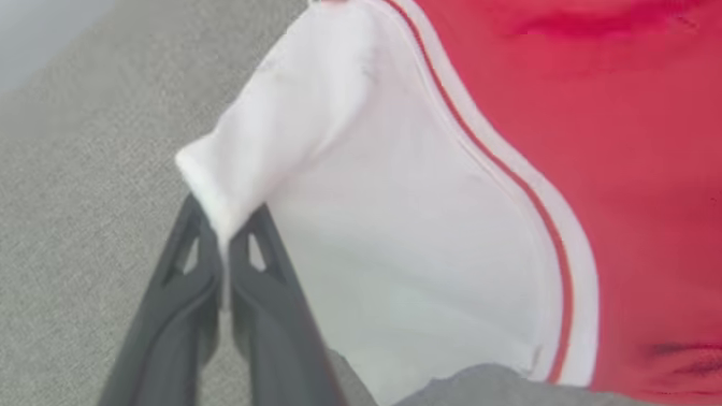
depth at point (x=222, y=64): 300 millimetres
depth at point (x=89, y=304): 266 millimetres
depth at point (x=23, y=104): 315 millimetres
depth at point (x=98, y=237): 276 millimetres
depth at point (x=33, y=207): 286 millimetres
